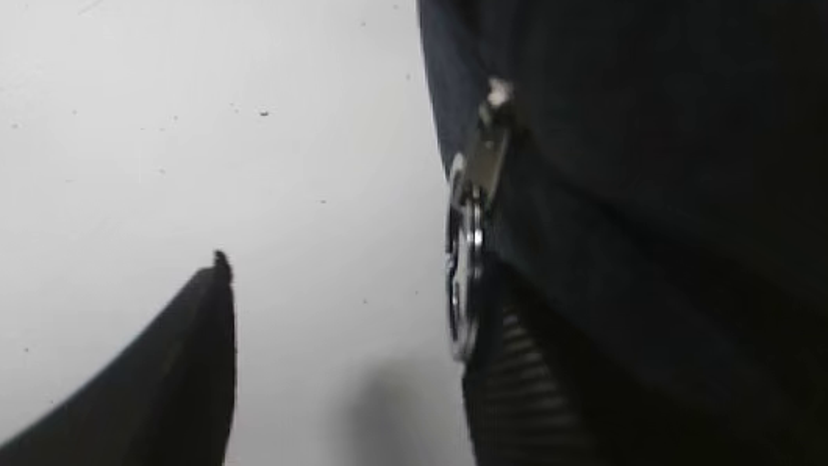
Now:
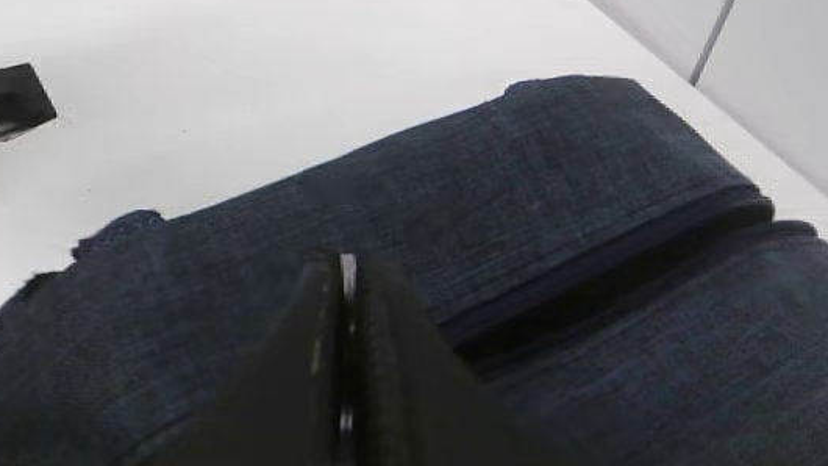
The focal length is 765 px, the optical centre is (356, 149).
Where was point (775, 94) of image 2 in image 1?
out of view
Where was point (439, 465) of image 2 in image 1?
on the gripper
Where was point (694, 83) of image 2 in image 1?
out of view
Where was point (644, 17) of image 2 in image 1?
out of view
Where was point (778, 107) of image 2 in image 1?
out of view
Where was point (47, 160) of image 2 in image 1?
out of view
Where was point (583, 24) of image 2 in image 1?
out of view
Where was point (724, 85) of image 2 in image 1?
out of view
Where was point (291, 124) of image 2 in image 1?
out of view
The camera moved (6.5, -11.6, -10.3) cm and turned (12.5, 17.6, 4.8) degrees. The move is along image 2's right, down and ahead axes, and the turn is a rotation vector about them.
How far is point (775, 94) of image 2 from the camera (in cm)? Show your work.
Match in image 1: out of view, so can't triangulate
Depth ≈ 45.6 cm
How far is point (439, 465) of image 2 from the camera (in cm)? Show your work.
Match in image 1: it moves with the camera, so can't triangulate
Depth ≈ 6.8 cm
